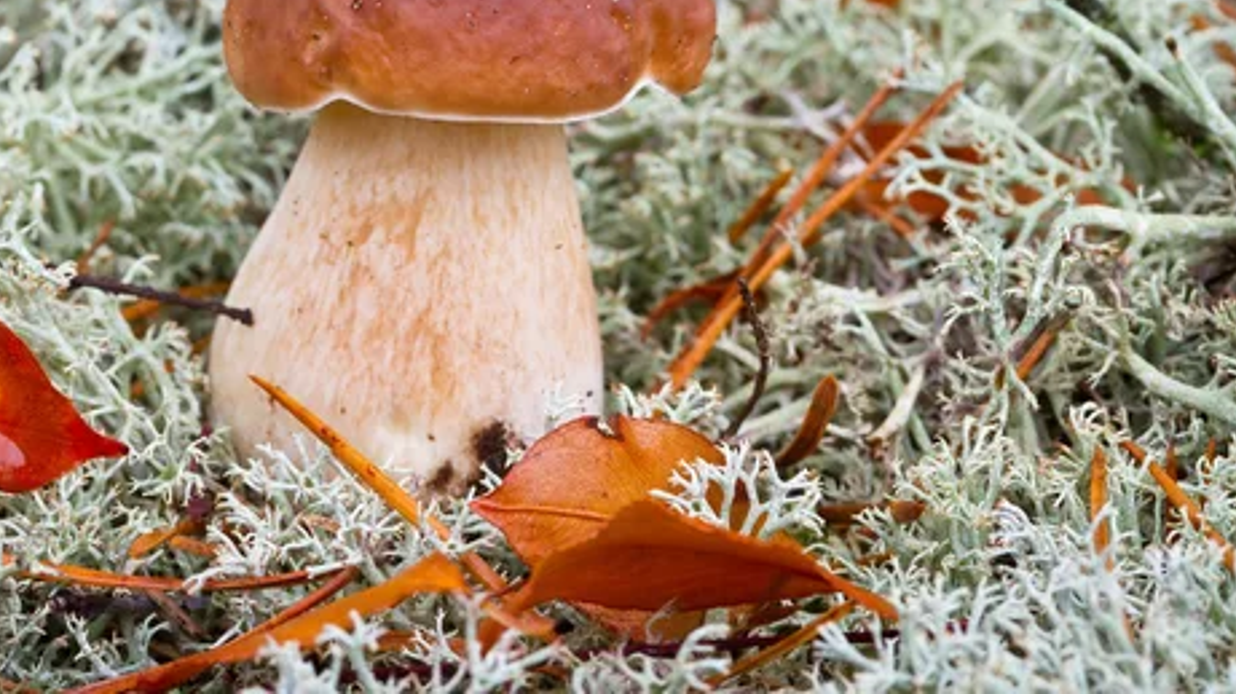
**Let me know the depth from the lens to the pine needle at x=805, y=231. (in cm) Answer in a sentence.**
The depth at the pine needle at x=805, y=231 is 27.3 centimeters.

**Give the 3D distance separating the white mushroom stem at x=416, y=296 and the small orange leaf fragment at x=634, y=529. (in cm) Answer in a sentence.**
The estimated distance from the small orange leaf fragment at x=634, y=529 to the white mushroom stem at x=416, y=296 is 5.6 centimeters.

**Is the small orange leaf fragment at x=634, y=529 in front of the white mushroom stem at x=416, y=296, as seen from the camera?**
yes

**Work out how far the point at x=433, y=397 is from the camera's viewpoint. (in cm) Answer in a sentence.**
The depth at the point at x=433, y=397 is 24.6 centimeters.

